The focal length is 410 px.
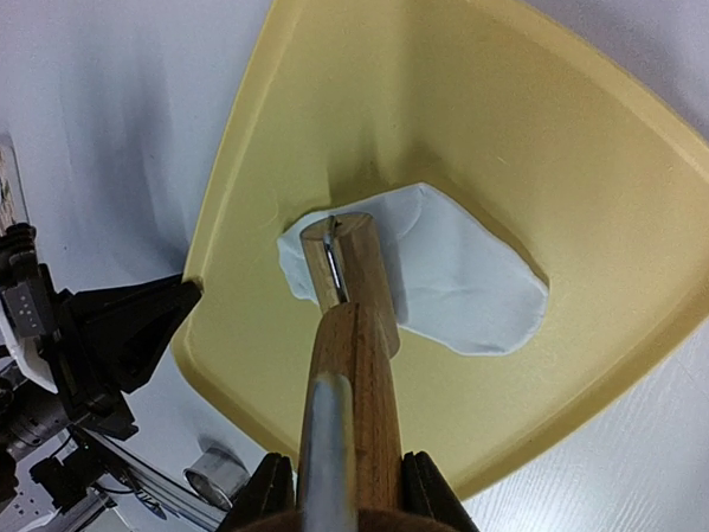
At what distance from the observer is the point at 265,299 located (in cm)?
23.1

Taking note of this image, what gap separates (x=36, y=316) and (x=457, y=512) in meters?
0.195

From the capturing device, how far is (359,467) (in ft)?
0.242

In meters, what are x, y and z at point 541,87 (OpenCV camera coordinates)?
(0.069, -0.065, 0.130)

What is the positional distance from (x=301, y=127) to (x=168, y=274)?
156 mm

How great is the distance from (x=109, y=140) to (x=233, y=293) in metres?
0.146

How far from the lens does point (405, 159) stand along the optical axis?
0.163 meters

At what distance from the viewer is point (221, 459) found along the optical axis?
1.121 feet

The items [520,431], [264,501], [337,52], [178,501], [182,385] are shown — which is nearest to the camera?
[264,501]

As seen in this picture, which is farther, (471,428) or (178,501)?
(178,501)

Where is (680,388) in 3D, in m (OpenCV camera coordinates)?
(0.153, 0.058, 0.144)

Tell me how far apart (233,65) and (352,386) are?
16.5 cm

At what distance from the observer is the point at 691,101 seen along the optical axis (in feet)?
0.343

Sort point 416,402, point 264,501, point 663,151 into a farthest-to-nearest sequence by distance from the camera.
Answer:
point 416,402, point 663,151, point 264,501

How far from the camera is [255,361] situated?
0.259m

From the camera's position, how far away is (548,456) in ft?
0.626

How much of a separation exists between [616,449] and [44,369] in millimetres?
319

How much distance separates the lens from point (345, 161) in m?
0.176

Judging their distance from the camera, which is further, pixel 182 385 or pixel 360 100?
pixel 182 385

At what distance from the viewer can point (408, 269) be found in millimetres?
179

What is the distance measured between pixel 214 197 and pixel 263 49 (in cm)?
8.5

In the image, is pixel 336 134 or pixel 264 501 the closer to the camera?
pixel 264 501

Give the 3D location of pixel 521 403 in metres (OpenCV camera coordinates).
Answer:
(0.083, 0.068, 0.184)
